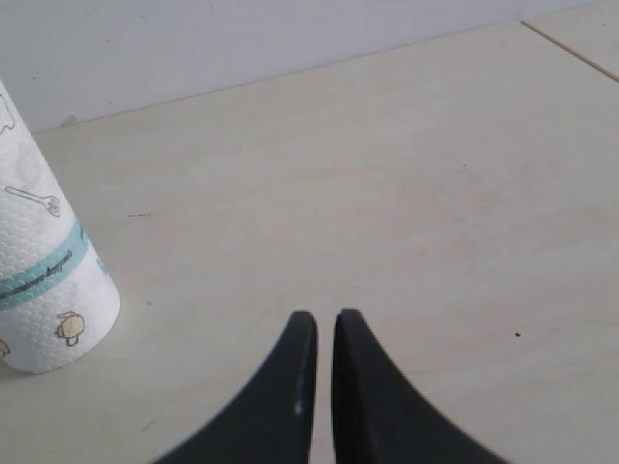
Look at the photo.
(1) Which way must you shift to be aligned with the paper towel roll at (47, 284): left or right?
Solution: Easy: left.
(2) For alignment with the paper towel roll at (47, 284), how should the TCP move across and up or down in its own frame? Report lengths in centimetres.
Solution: Move the gripper 17.0 cm left and 8.0 cm down.
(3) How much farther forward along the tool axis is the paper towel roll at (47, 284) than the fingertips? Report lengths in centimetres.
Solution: 17.9 cm forward.
